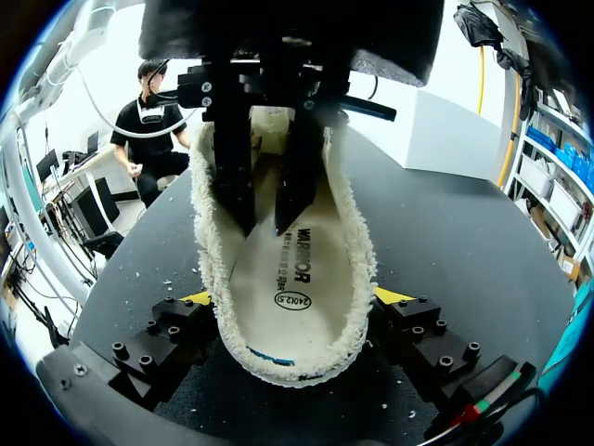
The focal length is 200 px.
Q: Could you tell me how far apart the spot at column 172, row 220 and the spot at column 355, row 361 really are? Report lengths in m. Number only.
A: 0.208
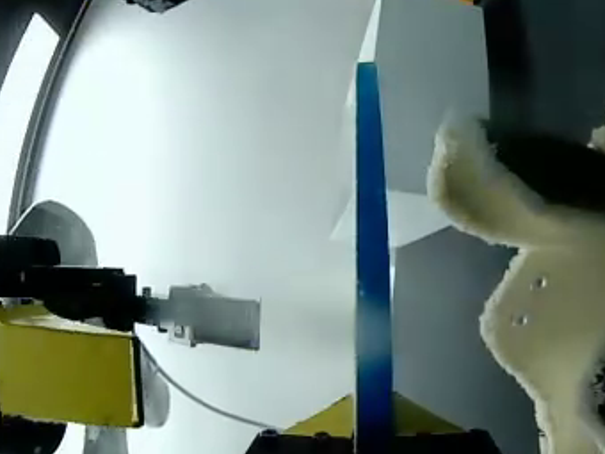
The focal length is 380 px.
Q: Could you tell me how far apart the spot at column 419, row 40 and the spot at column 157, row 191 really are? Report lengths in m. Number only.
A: 1.474
